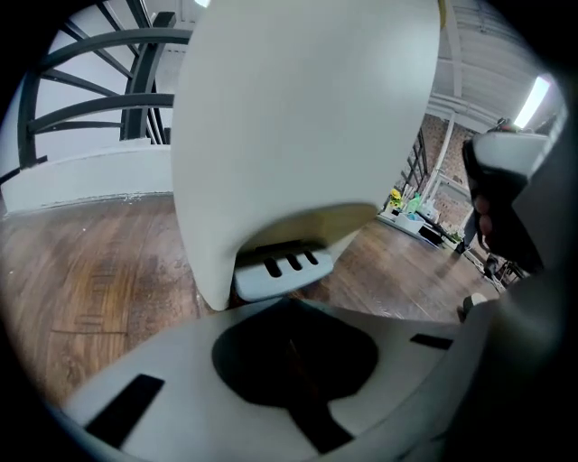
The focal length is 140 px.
Tell me the distance between the camera and the spot at [385, 291].
=> 7.7 inches
How far apart, point to point, are the spot at [403, 298] and the spot at [396, 197]?
=> 32.0 inches
i need the depth for the spot at [402, 235]
=> 19.3 inches
Does the spot at [403, 298] sit beyond the 20 inches mark from the camera?
=> No
